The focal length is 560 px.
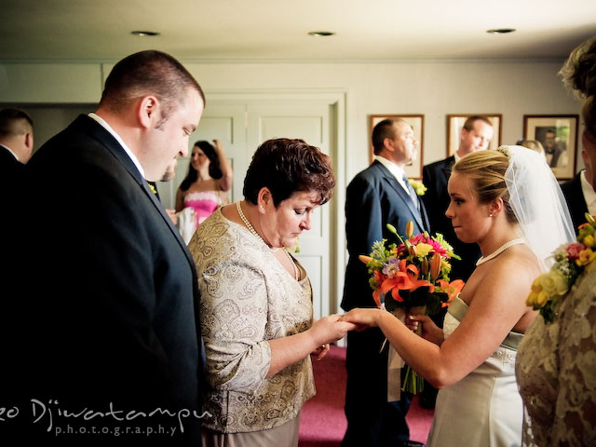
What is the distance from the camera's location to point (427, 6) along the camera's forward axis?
4.37 metres

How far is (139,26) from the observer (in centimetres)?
504

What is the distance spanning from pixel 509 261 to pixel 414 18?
11.4ft

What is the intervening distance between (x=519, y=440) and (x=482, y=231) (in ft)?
2.32

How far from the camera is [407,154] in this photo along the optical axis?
4018mm

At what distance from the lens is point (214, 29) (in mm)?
5134

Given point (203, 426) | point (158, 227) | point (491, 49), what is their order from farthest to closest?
point (491, 49) → point (203, 426) → point (158, 227)

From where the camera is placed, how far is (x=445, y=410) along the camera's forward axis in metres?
2.02

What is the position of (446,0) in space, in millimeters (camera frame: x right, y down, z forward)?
(1126, -1691, 4202)

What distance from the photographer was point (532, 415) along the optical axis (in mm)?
1226

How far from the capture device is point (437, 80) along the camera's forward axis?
253 inches

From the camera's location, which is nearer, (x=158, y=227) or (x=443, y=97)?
(x=158, y=227)

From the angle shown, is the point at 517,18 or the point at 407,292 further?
the point at 517,18

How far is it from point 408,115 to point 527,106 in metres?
1.38

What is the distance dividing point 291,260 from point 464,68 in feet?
16.9

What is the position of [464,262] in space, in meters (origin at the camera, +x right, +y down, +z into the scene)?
(1.28, 0.30, 4.27)

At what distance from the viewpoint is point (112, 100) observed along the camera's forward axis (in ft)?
4.81

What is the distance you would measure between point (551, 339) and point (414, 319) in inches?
43.7

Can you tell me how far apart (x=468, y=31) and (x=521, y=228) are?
3.82 meters

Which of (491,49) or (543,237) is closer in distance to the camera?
(543,237)

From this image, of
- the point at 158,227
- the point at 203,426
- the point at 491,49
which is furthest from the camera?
the point at 491,49

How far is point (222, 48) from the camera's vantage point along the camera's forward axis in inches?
236

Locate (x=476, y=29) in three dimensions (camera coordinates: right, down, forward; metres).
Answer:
(1.64, -1.79, 5.11)
